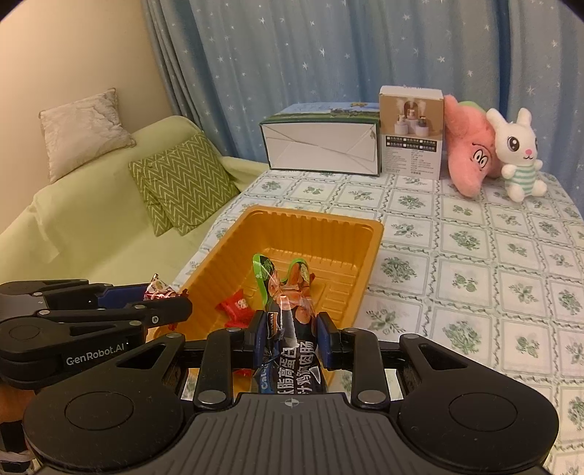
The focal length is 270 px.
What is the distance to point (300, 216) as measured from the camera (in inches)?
15.69

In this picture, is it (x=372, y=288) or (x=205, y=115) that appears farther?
(x=205, y=115)

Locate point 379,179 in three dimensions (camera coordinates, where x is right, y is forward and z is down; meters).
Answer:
(0.190, 0.553, -0.159)

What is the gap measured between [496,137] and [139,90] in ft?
5.391

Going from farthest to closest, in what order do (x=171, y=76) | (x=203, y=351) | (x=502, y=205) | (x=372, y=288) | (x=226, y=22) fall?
1. (x=171, y=76)
2. (x=226, y=22)
3. (x=502, y=205)
4. (x=372, y=288)
5. (x=203, y=351)

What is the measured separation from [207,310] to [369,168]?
0.435 m

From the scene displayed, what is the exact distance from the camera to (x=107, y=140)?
3.150 ft

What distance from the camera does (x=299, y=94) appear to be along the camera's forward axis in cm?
90.9

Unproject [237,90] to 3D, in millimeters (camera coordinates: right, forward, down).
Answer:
(-248, 1092, -753)

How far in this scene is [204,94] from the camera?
3.874ft

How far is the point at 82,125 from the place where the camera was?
88.9 cm

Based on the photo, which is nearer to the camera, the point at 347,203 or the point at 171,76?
the point at 347,203

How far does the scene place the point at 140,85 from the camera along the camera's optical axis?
116.5 centimetres

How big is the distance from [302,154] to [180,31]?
108.7 cm

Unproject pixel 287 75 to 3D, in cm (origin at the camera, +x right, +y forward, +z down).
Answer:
(-1.4, 87.6, -67.2)

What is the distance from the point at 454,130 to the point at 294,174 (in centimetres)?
37.8

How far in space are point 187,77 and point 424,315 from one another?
1.468m

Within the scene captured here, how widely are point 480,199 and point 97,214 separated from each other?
4.491ft

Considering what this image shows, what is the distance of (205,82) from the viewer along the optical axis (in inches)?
45.17

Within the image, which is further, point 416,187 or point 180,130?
point 180,130

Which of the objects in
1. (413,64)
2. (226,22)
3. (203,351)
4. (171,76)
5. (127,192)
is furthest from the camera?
(171,76)

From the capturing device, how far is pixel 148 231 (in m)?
1.200

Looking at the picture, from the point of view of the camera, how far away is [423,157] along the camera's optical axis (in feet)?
1.650
